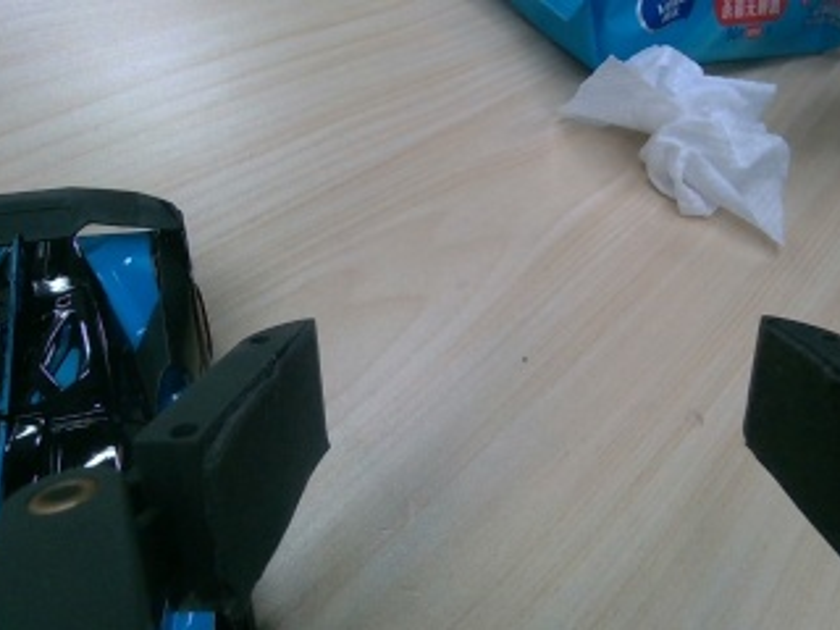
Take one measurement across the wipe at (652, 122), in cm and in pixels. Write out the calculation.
Real size ≈ 9.1 cm
Edges: (576, 95), (786, 170)
Apparent size = √((786 - 576)² + (170 - 95)²) = 223 px
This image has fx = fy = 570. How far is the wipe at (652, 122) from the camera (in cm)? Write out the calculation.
Distance from the camera = focal length × real size / apparent size = 570 × 9.1 / 223 = 23.3 cm
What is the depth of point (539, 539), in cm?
15.1
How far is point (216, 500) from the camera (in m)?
0.06
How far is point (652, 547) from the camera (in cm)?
15.6
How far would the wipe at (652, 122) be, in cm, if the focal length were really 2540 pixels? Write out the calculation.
Distance from the camera = focal length × real size / apparent size = 2540 × 9.1 / 223 = 103.7 cm
